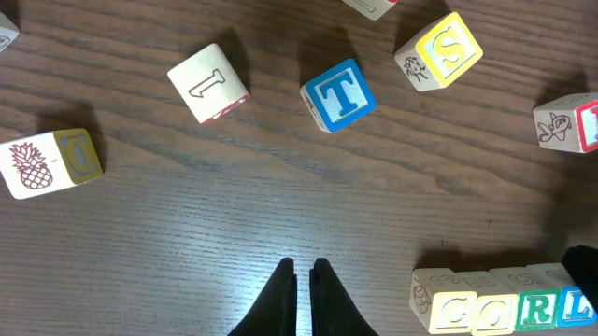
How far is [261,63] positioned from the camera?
18.4cm

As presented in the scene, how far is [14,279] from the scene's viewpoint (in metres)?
0.192

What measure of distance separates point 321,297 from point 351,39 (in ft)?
0.534

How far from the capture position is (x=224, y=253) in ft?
0.665

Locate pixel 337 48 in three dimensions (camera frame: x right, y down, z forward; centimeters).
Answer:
(2.3, -7.4, 18.7)

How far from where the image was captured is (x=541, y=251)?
0.747ft

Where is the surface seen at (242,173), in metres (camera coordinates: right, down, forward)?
(-0.037, 0.003, 0.194)

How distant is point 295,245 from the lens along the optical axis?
8.14 inches

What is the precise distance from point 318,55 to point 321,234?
11.7 centimetres

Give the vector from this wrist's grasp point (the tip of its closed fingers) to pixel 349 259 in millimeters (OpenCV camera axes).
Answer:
(35, 30, 117)

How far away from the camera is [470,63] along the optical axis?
0.166 m

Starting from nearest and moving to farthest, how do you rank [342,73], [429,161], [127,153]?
1. [342,73]
2. [127,153]
3. [429,161]

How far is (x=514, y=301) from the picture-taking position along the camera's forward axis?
0.197m

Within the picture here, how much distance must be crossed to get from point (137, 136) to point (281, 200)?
3.82 inches

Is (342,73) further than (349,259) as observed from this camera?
No

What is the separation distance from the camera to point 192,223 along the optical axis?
19.7 centimetres

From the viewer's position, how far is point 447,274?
0.696 feet

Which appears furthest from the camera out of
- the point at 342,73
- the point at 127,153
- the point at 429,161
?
the point at 429,161

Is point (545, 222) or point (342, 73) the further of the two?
point (545, 222)

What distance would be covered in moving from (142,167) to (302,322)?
152mm

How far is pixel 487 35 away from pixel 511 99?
0.150ft

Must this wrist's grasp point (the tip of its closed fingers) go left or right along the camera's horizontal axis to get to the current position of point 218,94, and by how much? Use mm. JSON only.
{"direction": "left", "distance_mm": 41}

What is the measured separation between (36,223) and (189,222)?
92 mm

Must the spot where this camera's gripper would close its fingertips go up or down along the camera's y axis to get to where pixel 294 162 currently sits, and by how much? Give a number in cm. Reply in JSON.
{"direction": "up", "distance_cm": 3.7}

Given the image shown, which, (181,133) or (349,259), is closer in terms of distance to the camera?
(181,133)

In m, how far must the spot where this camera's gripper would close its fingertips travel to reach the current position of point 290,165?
0.108

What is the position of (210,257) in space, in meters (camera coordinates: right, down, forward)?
(-0.060, 0.059, 0.202)
